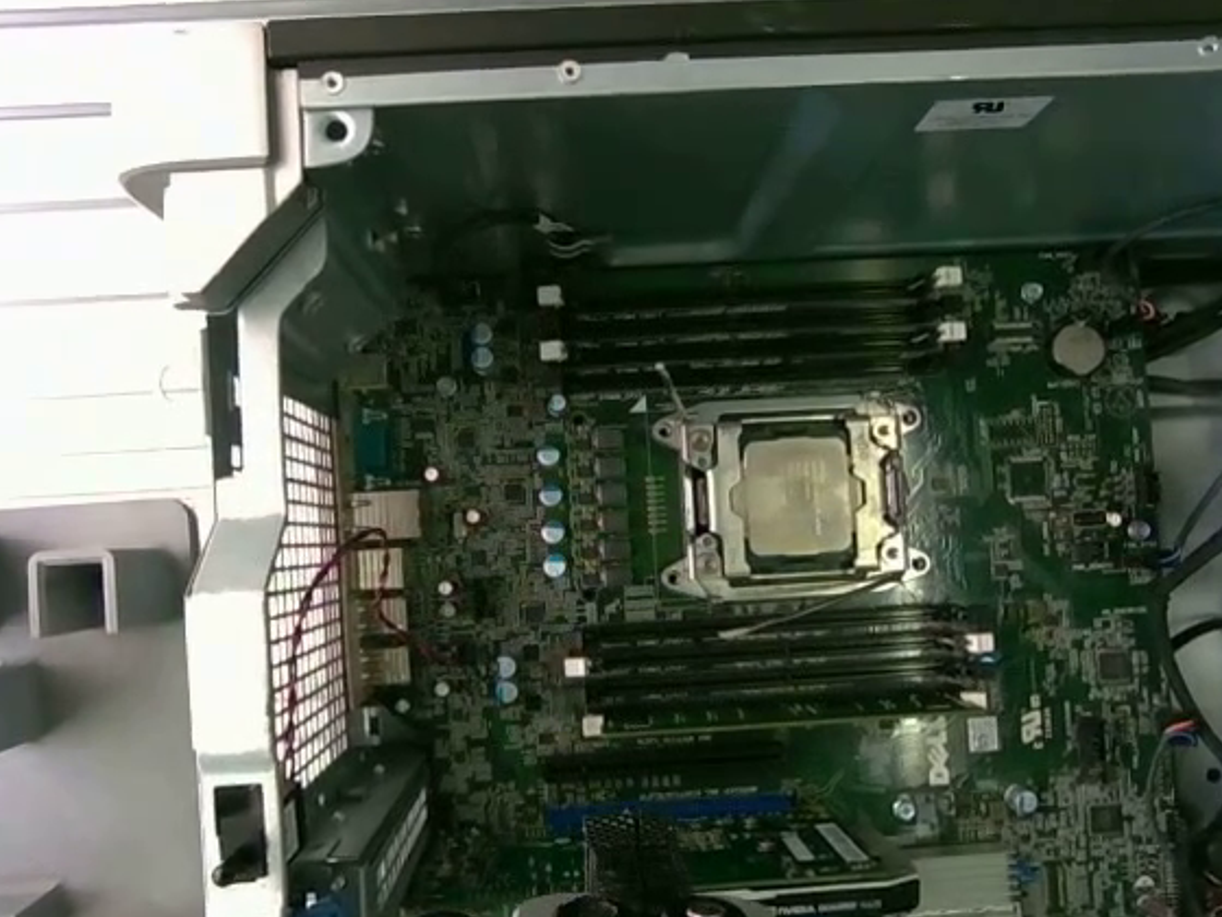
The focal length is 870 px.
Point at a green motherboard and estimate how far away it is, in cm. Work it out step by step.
Pixel: (945, 721)
Endpoints: (746, 270), (767, 894)
Size in pixels = √((767 - 746)² + (894 - 270)²) = 624 px
Actual size ≈ 21.8 cm
Depth = focal length × actual size / size in pixels = 870 × 21.8 / 624 = 30.4 cm
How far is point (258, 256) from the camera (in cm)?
18.6
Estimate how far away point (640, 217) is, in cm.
28.2
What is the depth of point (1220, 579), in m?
0.34
